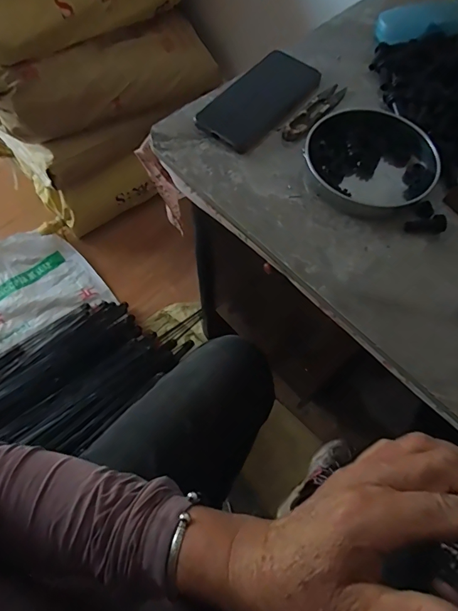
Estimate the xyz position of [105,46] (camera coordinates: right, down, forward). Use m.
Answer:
(-0.317, -0.663, 1.023)

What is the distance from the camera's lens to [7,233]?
139.3cm

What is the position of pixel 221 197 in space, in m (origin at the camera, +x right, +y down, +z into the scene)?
(-0.008, -0.118, 0.439)

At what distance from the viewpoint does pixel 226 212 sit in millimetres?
437

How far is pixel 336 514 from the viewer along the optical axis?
188 mm

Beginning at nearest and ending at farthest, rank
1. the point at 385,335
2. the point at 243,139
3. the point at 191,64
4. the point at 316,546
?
the point at 316,546, the point at 385,335, the point at 243,139, the point at 191,64

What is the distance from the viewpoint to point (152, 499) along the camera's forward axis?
25.0 cm

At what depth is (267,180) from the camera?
0.451 metres

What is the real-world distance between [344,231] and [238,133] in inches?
6.88

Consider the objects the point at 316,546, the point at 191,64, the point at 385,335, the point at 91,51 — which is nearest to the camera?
the point at 316,546

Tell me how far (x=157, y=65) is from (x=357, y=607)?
4.173ft

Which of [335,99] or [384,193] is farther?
[335,99]

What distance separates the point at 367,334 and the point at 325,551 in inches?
9.07

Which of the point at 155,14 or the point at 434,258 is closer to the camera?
the point at 434,258

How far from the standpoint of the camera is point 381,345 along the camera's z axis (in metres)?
0.374

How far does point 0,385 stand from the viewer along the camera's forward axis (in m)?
1.106

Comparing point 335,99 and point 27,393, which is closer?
point 335,99

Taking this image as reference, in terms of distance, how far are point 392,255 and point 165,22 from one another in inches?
41.61

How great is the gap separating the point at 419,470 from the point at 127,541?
165 mm

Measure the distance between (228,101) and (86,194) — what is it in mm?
897

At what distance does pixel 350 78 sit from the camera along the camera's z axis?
53.2 centimetres

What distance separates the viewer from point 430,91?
493mm

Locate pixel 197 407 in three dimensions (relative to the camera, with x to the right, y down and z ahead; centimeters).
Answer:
(-4.0, 12.9, 51.2)
